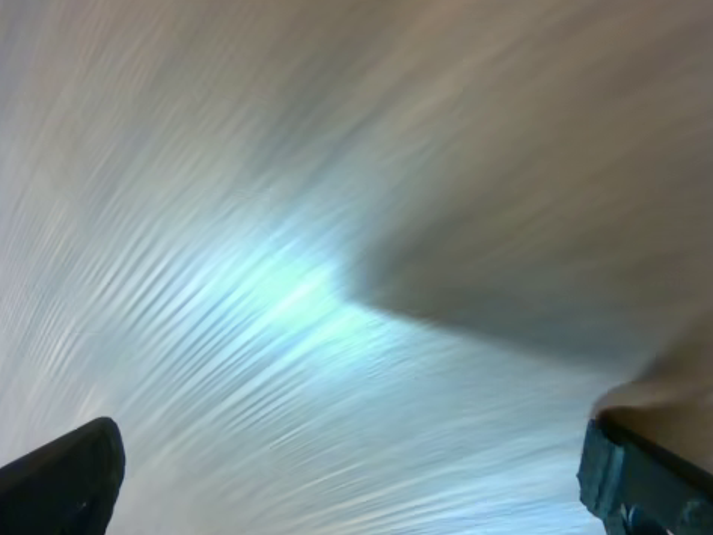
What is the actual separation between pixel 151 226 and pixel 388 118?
3.36 inches

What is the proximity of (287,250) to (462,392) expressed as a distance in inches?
2.12

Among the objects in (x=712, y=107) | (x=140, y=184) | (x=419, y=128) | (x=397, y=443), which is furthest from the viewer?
(x=140, y=184)

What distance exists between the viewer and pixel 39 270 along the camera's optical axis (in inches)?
7.46

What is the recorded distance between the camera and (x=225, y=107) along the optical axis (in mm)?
120

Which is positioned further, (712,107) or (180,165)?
(180,165)

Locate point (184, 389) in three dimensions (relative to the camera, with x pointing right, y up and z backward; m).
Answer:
(-0.057, -0.041, -0.164)

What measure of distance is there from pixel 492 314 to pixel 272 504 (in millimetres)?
104

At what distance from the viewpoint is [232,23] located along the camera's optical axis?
0.366 ft

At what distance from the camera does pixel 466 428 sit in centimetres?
11.2

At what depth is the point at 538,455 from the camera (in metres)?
0.105

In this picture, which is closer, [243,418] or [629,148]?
[629,148]

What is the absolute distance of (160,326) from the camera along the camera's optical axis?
0.526 ft

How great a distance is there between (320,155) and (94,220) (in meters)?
0.094

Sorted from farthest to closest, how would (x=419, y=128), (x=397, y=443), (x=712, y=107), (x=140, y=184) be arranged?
(x=140, y=184) → (x=397, y=443) → (x=419, y=128) → (x=712, y=107)

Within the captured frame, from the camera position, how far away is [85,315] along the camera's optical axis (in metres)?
0.182

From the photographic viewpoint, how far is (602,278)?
0.088 meters

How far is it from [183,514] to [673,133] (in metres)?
0.200

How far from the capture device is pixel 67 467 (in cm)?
7.7

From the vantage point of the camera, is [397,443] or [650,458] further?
[397,443]

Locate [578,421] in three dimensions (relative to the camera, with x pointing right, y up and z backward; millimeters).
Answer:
(45, -31, -98)

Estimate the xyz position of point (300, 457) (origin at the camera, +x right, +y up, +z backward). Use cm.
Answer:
(-1.6, -5.6, -14.4)

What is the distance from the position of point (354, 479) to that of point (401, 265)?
2.60 inches
